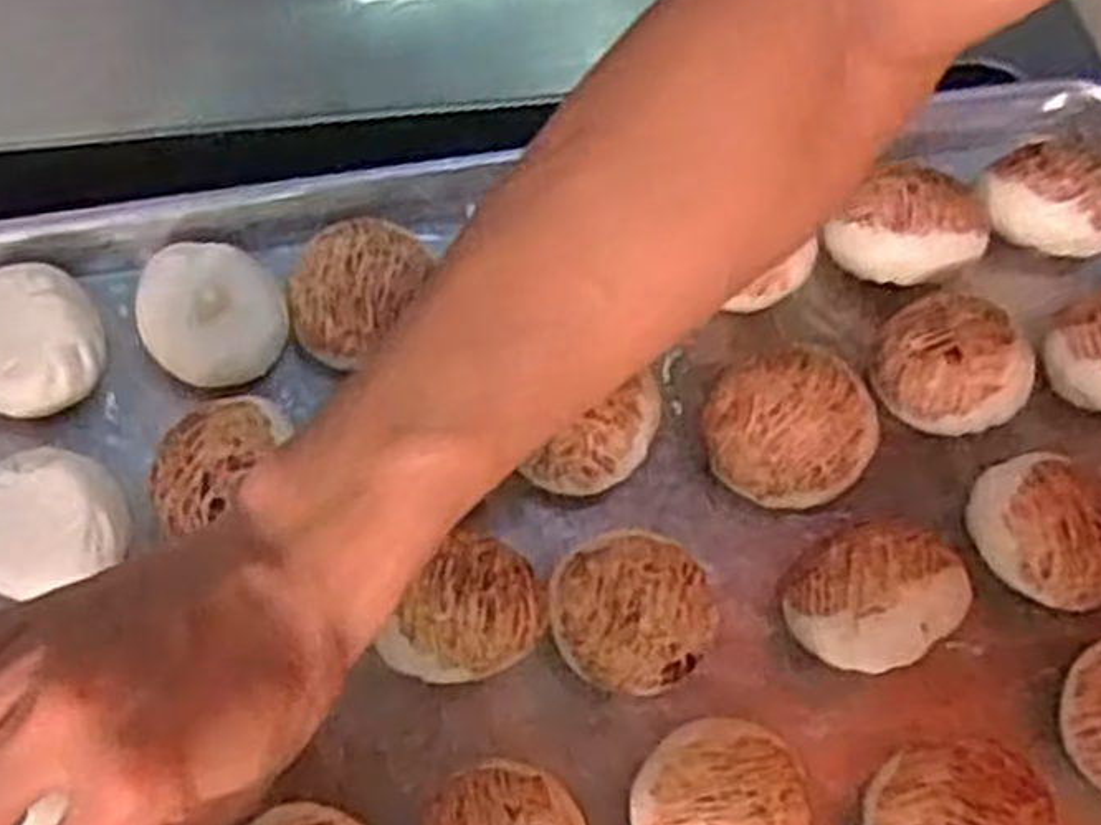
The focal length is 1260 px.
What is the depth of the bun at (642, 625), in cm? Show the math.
Edge pixels: (546, 615), (718, 615)
Real size ≈ 5.9 cm
Size in the image = 718 − 546 = 172 px
Depth = focal length × real size ÷ size in the image = 1260 × 5.9 ÷ 172 = 43.2 cm
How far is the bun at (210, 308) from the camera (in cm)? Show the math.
Edge pixels: (133, 320), (288, 320)
Real size ≈ 5.9 cm
Size in the image = 288 − 133 = 155 px
Depth = focal length × real size ÷ size in the image = 1260 × 5.9 ÷ 155 = 48.0 cm
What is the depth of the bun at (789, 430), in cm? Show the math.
Edge pixels: (699, 430), (880, 430)
Real size ≈ 6.7 cm
Size in the image = 880 − 699 = 181 px
Depth = focal length × real size ÷ size in the image = 1260 × 6.7 ÷ 181 = 46.6 cm
